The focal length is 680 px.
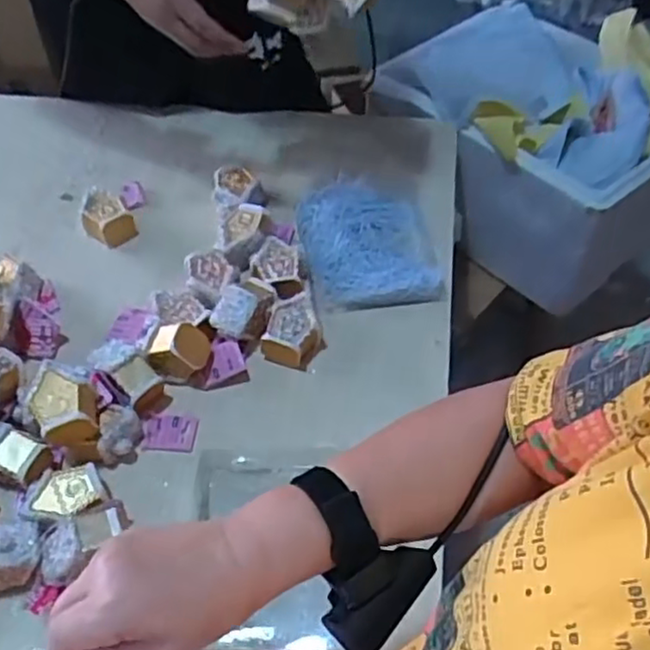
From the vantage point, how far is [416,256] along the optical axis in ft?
3.109

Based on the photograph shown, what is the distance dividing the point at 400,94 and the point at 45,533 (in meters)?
0.934

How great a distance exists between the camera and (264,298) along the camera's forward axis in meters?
0.848

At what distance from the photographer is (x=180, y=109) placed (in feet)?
3.842

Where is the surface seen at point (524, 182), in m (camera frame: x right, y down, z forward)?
(0.314, -0.219, 1.114)

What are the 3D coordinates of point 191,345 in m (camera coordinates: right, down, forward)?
(-0.154, 0.026, 0.786)

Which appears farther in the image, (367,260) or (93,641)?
(367,260)

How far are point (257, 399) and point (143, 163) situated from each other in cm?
46.7

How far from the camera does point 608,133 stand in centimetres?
124.5

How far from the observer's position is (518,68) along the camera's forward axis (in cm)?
131.2

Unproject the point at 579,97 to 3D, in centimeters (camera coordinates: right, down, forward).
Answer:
(46.5, -40.9, 130.9)

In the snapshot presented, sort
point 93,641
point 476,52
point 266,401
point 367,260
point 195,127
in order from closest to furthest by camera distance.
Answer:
point 93,641, point 266,401, point 367,260, point 195,127, point 476,52

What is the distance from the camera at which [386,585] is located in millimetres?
374

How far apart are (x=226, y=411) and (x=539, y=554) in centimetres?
56.7

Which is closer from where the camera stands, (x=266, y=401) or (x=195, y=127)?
(x=266, y=401)

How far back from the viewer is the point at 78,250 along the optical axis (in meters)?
0.996

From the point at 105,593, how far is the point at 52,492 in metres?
0.399

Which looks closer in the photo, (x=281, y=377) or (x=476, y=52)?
(x=281, y=377)

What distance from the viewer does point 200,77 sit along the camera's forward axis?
112.2cm

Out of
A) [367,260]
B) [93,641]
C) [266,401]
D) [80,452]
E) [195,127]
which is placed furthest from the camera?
[195,127]

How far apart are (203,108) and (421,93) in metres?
0.374

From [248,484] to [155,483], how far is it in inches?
4.50

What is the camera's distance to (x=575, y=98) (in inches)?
51.83
